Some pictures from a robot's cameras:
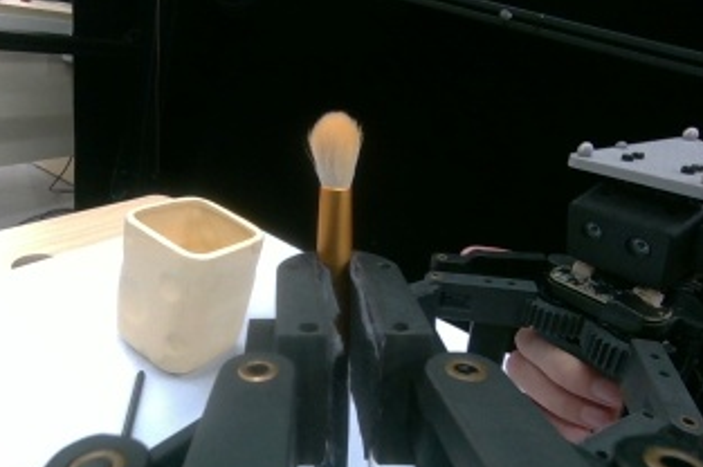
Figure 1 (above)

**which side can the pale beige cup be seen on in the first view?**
left

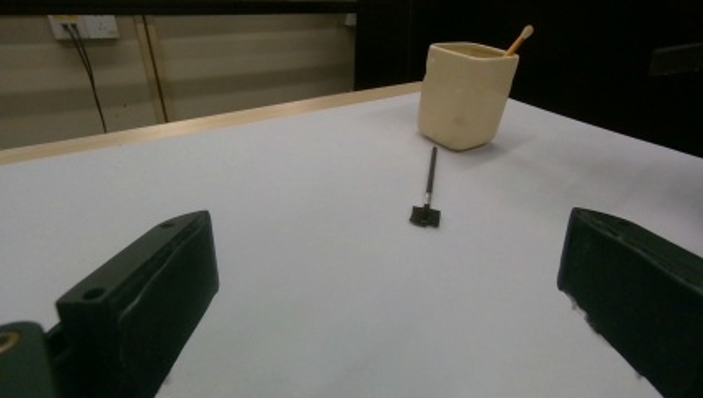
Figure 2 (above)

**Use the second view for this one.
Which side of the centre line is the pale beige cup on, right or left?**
right

